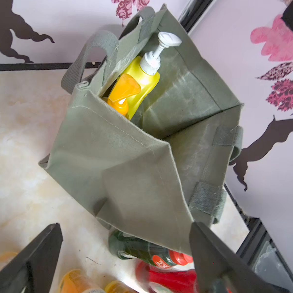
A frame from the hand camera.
Input: Left/right offset of the grey-green shopping bag at (117, 151) with respect to the end effector?
Output: My estimate is 0.009 m left.
Input: In the direction the fingers point, how far is the grey-green shopping bag at (117, 151) ahead of the jaws?
Output: 0.112 m or so.
